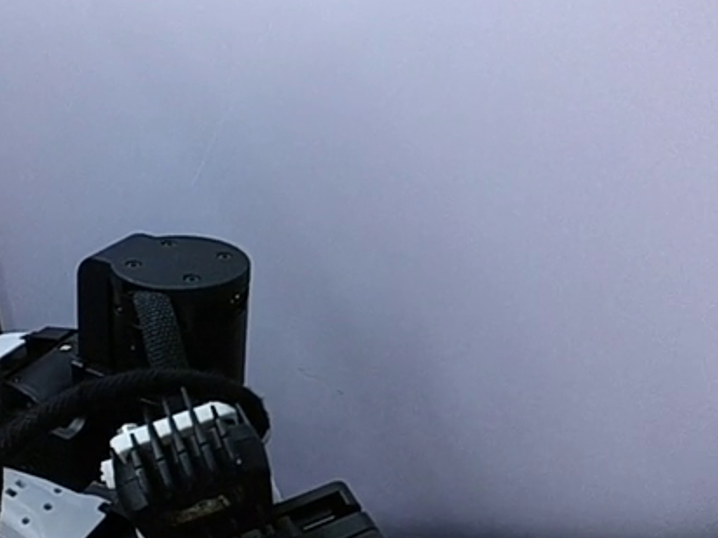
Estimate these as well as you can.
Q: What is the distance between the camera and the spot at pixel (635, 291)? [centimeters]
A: It's about 45.2 cm away.
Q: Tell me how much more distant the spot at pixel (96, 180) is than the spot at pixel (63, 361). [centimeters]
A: Just about 19.7 cm.
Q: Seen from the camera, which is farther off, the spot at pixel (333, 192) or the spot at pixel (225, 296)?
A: That's the spot at pixel (333, 192).
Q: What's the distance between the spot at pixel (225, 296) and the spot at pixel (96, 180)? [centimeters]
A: I'd say 31.3 cm.
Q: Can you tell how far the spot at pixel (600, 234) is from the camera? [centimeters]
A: Looks like 44.0 cm.
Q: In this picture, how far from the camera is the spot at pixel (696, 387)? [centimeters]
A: It's roughly 47.4 cm from the lens.
